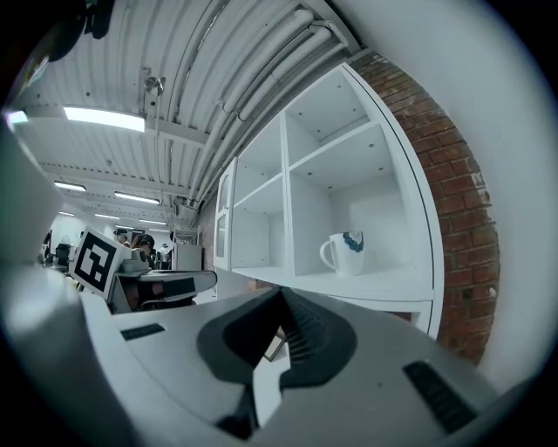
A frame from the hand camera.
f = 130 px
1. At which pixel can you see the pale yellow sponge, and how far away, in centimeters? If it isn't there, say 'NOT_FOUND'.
NOT_FOUND
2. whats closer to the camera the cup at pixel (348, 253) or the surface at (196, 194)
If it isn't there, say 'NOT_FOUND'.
the cup at pixel (348, 253)
